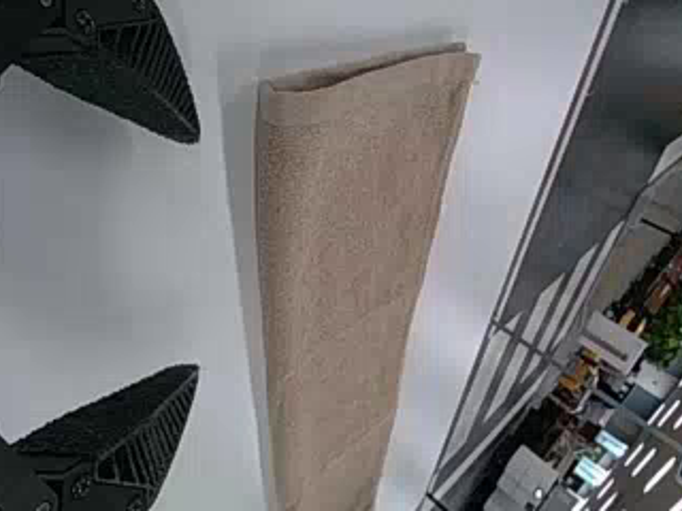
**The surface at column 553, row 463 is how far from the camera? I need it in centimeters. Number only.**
826.9

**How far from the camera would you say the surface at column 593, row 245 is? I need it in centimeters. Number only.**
514.4

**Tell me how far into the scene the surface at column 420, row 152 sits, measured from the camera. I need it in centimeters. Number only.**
31.4

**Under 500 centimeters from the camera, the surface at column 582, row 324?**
No

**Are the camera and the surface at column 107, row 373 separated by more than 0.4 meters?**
No

